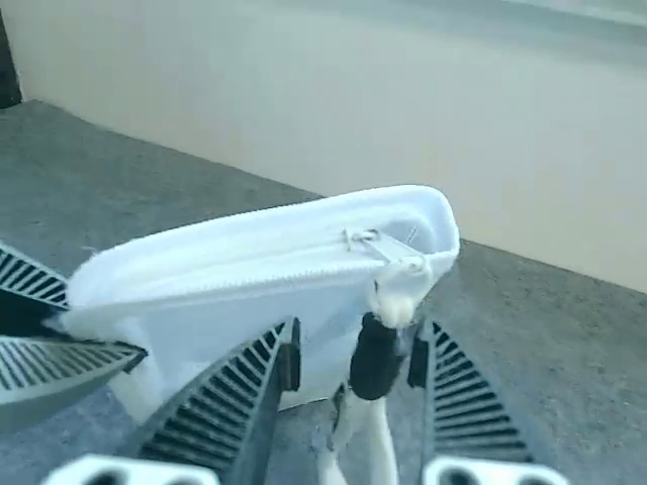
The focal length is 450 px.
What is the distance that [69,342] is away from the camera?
140 millimetres

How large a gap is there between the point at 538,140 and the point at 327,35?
233 mm

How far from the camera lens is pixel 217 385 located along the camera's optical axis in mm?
99

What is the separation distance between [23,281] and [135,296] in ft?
0.145

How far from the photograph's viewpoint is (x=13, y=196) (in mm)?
468

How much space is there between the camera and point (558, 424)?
32.4cm

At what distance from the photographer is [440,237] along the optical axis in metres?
0.148

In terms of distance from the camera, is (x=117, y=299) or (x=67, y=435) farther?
(x=67, y=435)

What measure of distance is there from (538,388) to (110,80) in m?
0.599

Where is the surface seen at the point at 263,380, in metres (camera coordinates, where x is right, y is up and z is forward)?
(-0.016, -0.031, 0.102)

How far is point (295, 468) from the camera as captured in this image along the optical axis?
0.275 meters

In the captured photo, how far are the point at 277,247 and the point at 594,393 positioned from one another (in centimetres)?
32.5

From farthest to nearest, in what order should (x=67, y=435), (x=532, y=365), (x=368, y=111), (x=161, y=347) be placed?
1. (x=368, y=111)
2. (x=532, y=365)
3. (x=67, y=435)
4. (x=161, y=347)

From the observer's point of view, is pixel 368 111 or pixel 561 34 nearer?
pixel 561 34

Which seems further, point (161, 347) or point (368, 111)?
point (368, 111)

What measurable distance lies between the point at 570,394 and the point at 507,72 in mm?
282

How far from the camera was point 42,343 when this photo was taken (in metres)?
0.132

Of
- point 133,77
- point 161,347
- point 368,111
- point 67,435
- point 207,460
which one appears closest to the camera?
point 207,460

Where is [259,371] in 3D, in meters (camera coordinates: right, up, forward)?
(-0.017, -0.030, 0.106)

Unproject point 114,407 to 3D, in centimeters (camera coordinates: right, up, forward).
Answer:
(-14.0, -10.6, 29.3)

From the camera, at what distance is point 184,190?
0.512m

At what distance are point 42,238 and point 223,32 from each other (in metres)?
0.283

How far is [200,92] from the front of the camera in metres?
0.550
